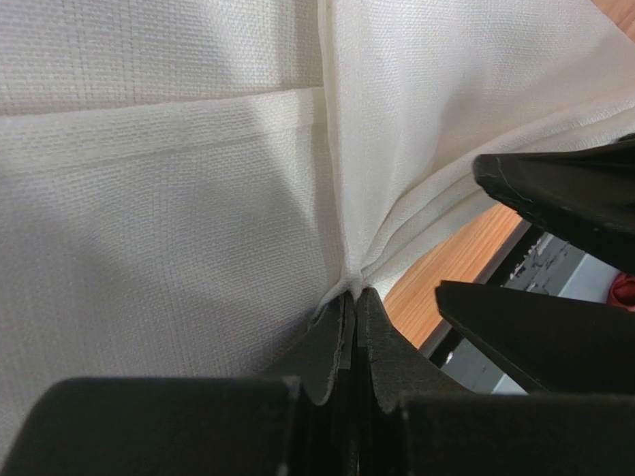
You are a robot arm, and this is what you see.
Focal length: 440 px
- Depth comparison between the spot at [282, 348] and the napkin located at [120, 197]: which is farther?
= spot at [282, 348]
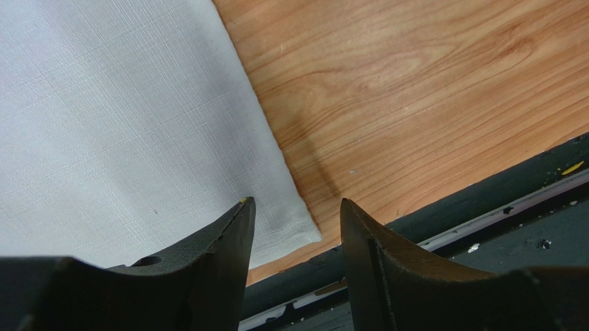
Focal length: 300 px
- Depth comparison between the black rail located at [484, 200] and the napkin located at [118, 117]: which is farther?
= black rail
